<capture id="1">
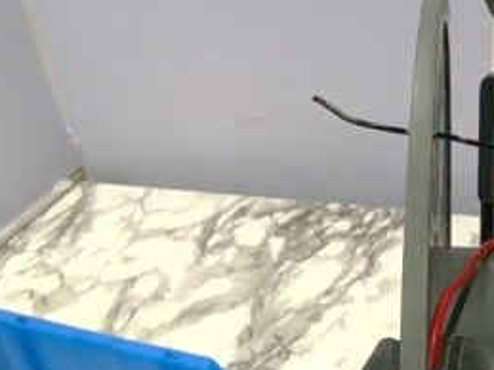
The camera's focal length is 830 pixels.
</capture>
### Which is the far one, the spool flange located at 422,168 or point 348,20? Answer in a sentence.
That would be point 348,20.

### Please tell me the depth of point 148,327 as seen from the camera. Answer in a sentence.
Its depth is about 81.0 cm.

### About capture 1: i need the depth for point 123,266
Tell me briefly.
Looks like 91.5 cm.

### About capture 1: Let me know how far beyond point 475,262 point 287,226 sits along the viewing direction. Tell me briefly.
by 76.4 cm

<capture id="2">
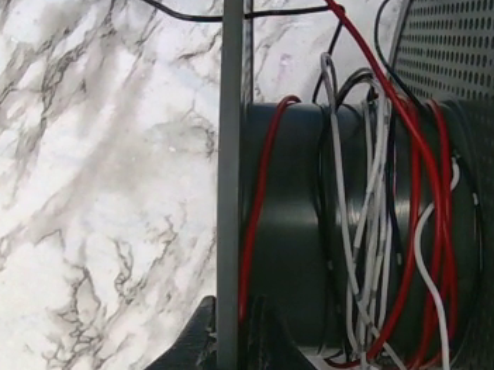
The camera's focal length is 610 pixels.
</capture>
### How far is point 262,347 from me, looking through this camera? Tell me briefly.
Maybe 10.5 cm.

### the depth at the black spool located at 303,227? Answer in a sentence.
The black spool located at 303,227 sits about 16.0 cm away.

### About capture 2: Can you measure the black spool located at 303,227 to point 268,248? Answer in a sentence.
It comes to 1.1 cm.

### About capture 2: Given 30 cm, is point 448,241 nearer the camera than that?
Yep

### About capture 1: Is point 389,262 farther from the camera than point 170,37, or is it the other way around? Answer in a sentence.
Point 170,37 is the more distant one.

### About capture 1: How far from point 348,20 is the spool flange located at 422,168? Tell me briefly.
Straight line: 78.5 cm.

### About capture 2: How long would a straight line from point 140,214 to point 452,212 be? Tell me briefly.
Roughly 21.1 cm.

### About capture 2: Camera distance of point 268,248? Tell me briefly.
Approximately 15.9 cm.

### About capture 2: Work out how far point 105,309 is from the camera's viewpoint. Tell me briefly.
Close to 33.1 cm.

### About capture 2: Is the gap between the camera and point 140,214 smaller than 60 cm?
Yep

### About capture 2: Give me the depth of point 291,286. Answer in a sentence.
That's 16.0 cm.

